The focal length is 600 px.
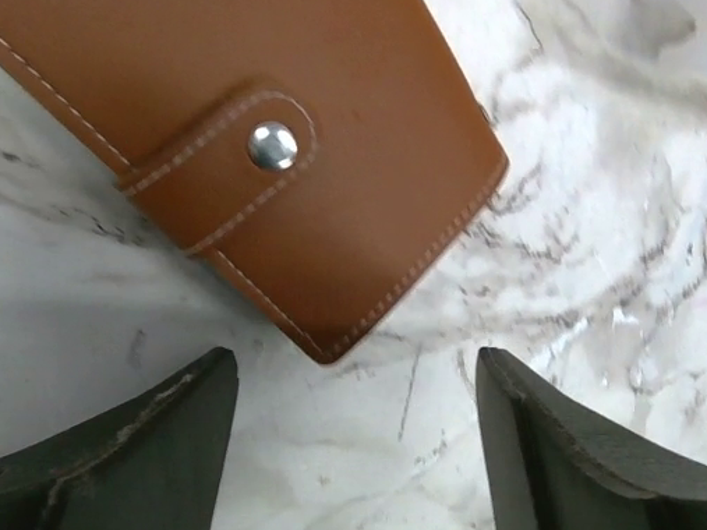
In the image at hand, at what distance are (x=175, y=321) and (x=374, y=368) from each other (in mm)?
60

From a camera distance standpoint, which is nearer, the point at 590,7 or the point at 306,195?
the point at 306,195

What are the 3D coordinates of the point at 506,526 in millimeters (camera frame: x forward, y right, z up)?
(112, 29, -50)

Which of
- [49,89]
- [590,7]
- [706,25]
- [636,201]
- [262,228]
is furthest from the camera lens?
[636,201]

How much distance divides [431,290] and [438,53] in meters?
0.069

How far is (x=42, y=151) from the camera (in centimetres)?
12.6

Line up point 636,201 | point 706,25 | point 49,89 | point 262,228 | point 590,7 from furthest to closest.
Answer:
point 636,201, point 590,7, point 706,25, point 262,228, point 49,89

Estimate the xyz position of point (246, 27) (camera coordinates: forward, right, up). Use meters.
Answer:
(0.121, -0.021, 0.047)

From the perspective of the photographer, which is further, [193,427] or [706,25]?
[706,25]

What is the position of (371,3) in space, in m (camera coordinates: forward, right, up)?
(0.133, 0.004, 0.057)

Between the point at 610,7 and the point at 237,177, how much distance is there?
0.139 meters

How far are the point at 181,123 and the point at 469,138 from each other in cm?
7.1

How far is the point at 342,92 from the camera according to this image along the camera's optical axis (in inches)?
5.25

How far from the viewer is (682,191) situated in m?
0.229

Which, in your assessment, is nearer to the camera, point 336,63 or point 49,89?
point 49,89

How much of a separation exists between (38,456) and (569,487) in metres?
0.071

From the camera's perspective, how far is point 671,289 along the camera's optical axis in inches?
9.47

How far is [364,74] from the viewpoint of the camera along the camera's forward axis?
136mm

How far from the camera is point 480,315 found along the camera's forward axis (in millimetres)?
193

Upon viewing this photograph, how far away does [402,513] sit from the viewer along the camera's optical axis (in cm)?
19.8

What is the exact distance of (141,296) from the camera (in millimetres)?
142

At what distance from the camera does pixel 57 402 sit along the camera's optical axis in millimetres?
138

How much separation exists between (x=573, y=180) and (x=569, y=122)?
20mm
